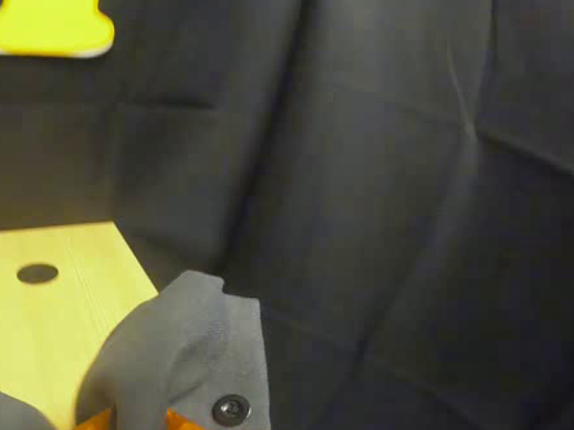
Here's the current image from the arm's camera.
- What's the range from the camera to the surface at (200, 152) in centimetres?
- 61 cm
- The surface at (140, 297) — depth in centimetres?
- 43 cm
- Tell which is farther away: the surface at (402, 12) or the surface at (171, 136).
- The surface at (171, 136)
